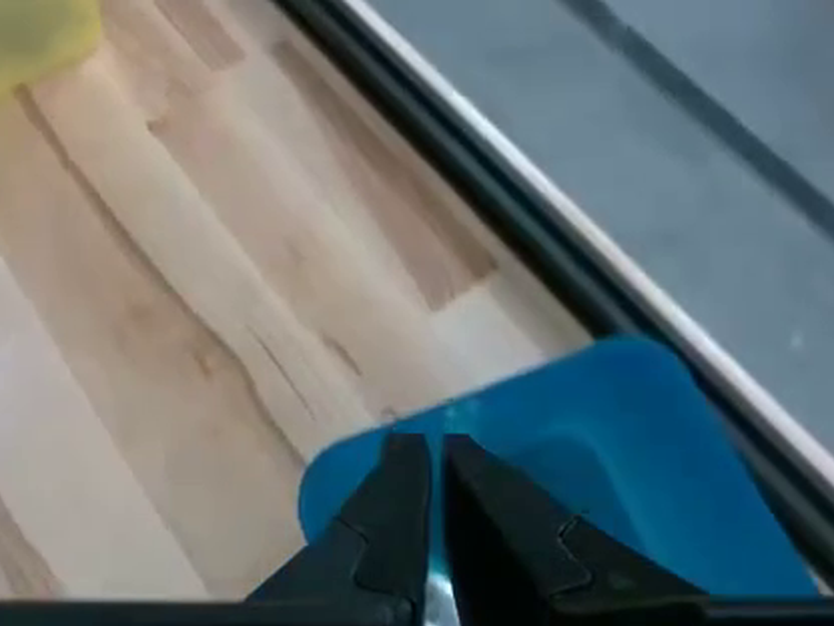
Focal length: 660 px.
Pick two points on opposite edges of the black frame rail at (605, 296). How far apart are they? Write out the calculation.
True size ≈ 2.4 cm
Endpoints: (581, 321), (624, 279)
Size in the image = √((624 − 581)² + (321 − 279)²) = 60 px
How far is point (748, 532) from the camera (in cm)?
19.2
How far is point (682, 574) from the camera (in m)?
0.229
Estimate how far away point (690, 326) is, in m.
0.268
